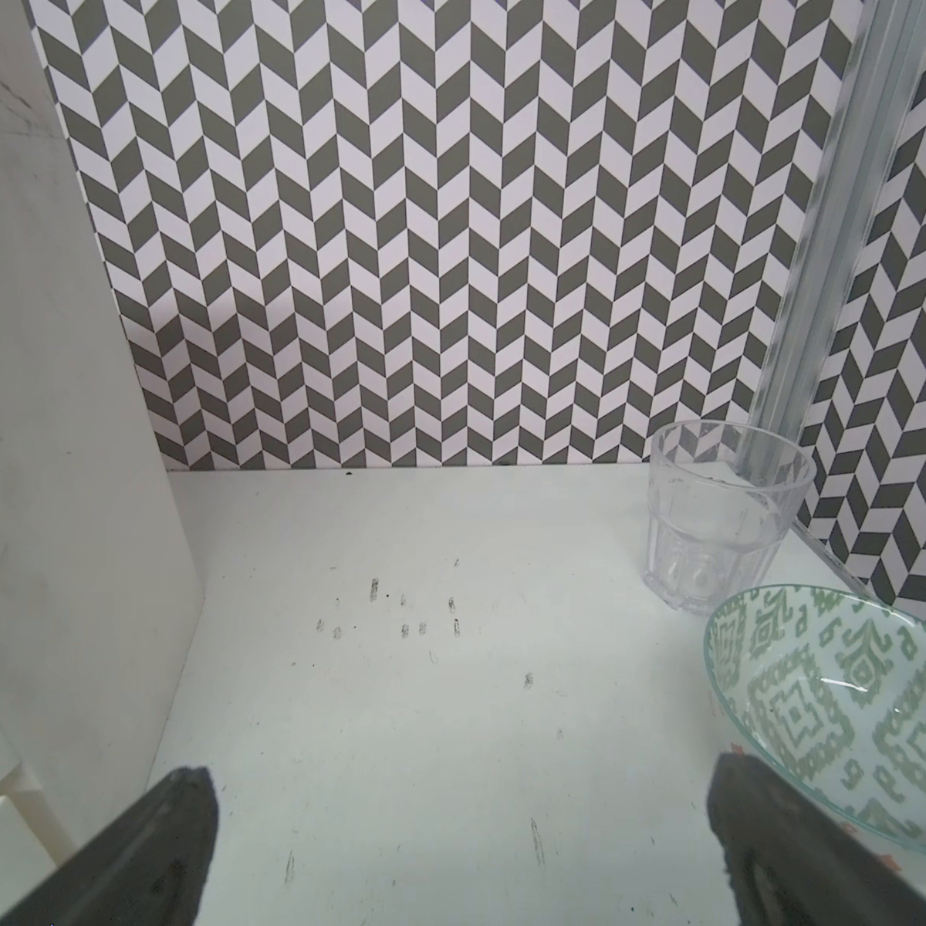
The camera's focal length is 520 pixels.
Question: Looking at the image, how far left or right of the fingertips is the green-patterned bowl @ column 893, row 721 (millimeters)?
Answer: 201 mm to the right

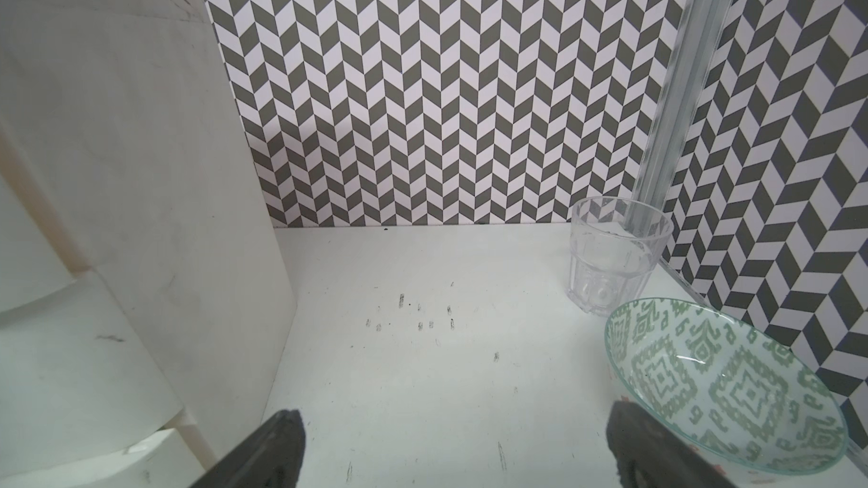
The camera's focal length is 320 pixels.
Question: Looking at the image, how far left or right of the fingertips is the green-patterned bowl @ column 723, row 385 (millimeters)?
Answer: 201 mm to the right

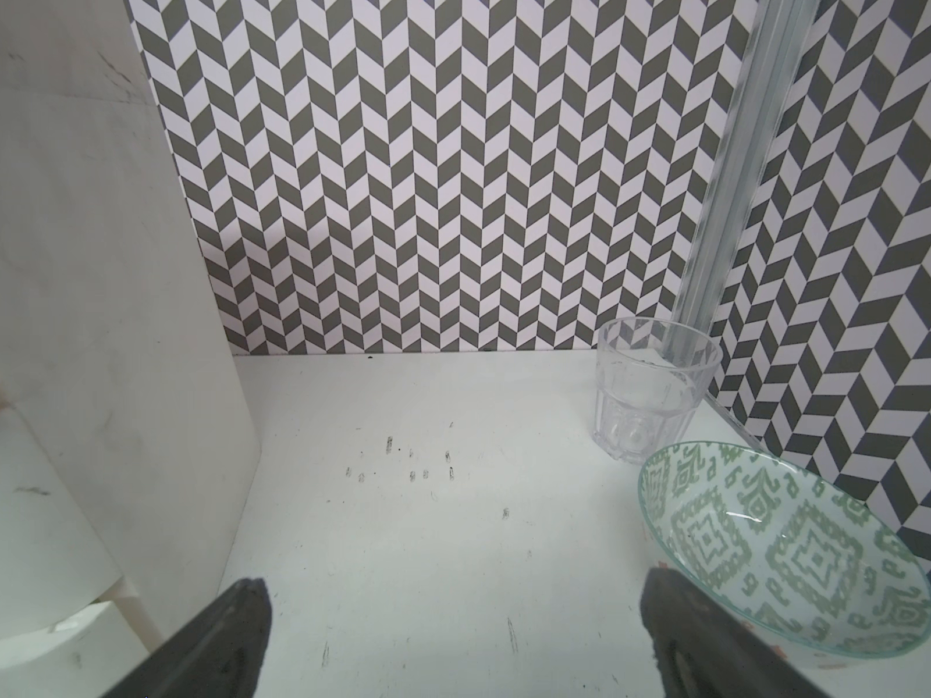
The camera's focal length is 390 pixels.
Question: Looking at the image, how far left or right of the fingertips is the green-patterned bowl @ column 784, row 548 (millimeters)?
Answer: 201 mm to the right

